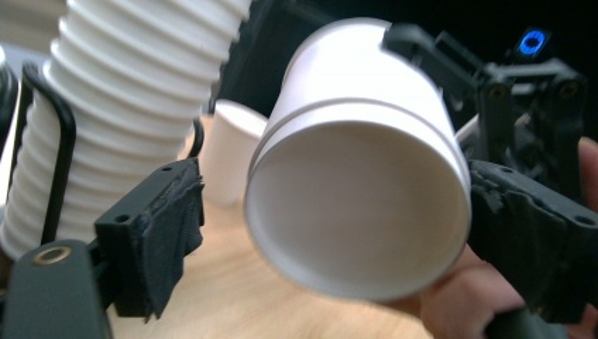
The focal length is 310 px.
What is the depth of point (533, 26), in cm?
105.8
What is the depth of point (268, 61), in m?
1.547
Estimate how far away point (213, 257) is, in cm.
30.1
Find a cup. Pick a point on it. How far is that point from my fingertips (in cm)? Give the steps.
Where the fingertips would meet: pixel (326, 174), depth ≈ 11.2 cm
Cup: pixel (233, 137), depth ≈ 34.2 cm
Forward = object depth - fingertip depth = 34.2 - 11.2 = 23.0 cm
Right of the fingertips ≈ -8.3 cm
Down from the fingertips ≈ -3.7 cm
Distance = √(forward² + right² + down²) = √(23.0² + (-8.3)² + (-3.7)²) = 24.7 cm
